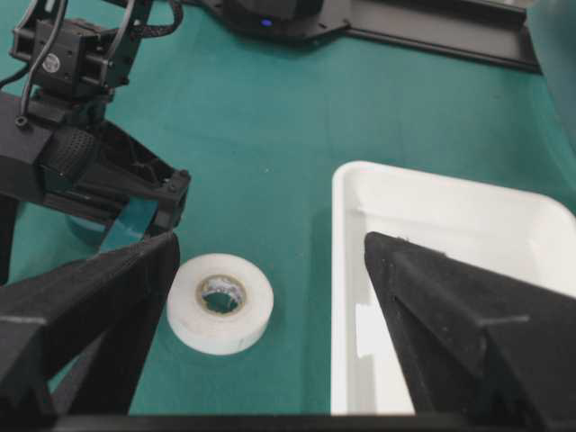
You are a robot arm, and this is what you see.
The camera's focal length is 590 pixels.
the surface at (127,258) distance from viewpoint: 12.4 cm
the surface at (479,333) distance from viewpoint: 8.8 cm
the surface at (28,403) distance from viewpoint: 8.1 cm
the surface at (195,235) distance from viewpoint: 46.6 cm
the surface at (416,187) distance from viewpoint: 51.6 cm
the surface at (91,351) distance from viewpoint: 12.3 cm
